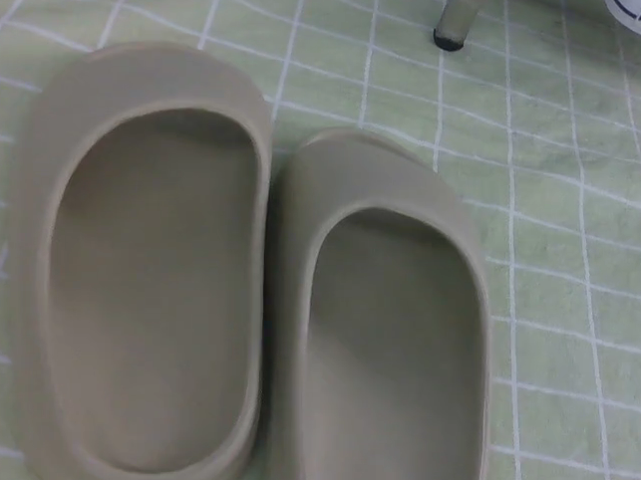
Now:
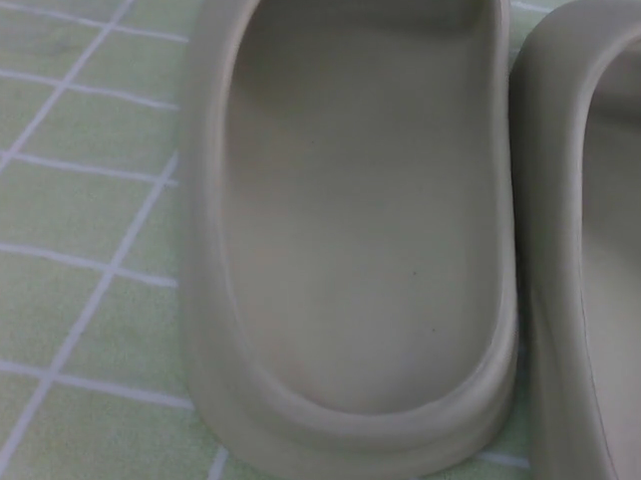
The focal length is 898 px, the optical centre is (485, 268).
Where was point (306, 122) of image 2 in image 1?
[111, 229]
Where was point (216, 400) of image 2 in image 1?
[44, 457]
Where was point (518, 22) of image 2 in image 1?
[288, 123]
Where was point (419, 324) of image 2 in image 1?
[191, 397]
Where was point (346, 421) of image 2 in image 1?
[136, 477]
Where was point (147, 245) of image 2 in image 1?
out of view
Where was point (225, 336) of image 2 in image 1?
[54, 420]
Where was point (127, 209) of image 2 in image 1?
out of view
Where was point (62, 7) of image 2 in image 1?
out of view
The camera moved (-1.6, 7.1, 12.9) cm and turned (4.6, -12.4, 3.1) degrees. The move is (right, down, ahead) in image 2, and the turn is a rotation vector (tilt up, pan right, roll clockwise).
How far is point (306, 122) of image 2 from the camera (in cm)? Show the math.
Match in image 1: (111, 229)
Lens distortion: small
Corrected for the turn = (111, 229) rotated by (-4.6, 12.4, -3.1) degrees = (324, 316)
Parallax in y = 316 − 122 = 194 px
Pixels from centre = 316 − 268 = 48 px
Depth = (focal length × move down − pixels from centre × move ahead) ÷ parallax = (898 × 7.1 − 48 × 12.9) ÷ 194 = (6375.8 − 619.2) ÷ 194 = 5756.6 ÷ 194 = 29.7 cm
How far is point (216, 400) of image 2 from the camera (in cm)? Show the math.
Match in image 1: (44, 457)
Lens distortion: small
Corrected for the turn = (44, 457) rotated by (-4.6, 12.4, -3.1) degrees = (271, 534)
Parallax in y = 534 − 400 = 134 px
Pixels from centre = 534 − 268 = 266 px
Depth = (focal length × move down − pixels from centre × move ahead) ÷ parallax = (898 × 7.1 − 266 × 12.9) ÷ 134 = (6375.8 − 3431.4) ÷ 134 = 2944.4 ÷ 134 = 22.0 cm
